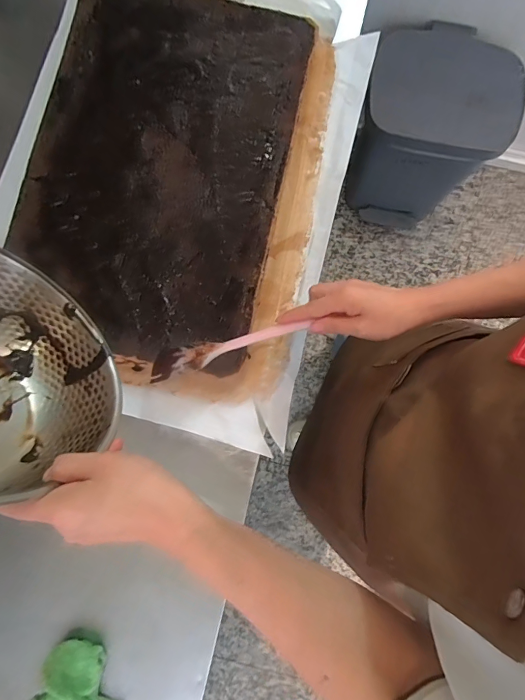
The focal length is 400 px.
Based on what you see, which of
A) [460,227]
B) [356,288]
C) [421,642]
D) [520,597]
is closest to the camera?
[520,597]

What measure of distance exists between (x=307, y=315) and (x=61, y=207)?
38.5cm

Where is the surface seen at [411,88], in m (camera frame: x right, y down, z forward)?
(0.370, -0.647, 0.977)

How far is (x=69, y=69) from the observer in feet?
1.945

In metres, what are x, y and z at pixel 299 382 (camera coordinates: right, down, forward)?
(0.129, 0.108, 1.373)

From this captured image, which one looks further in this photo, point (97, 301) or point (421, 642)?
point (97, 301)

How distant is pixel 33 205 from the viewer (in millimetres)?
564

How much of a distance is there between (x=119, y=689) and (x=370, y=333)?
550 mm

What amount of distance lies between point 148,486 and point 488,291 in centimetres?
35.5

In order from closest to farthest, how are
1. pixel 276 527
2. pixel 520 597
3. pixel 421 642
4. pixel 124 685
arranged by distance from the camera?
pixel 520 597
pixel 421 642
pixel 124 685
pixel 276 527

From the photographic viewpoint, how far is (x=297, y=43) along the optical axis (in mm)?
595

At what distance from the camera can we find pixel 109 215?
561 millimetres

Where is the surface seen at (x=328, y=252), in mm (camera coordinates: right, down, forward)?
(239, -351, 1428)

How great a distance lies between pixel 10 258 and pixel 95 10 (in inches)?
18.68

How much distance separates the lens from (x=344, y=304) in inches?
17.17

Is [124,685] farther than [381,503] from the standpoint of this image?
Yes

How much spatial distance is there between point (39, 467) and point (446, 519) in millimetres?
337

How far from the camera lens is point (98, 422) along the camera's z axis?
1.291 ft

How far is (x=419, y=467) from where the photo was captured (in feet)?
0.957

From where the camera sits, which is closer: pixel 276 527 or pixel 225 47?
pixel 225 47

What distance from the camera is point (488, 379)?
11.15 inches

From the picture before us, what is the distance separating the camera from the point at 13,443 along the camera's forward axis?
38.4cm

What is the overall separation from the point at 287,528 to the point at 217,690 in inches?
21.30
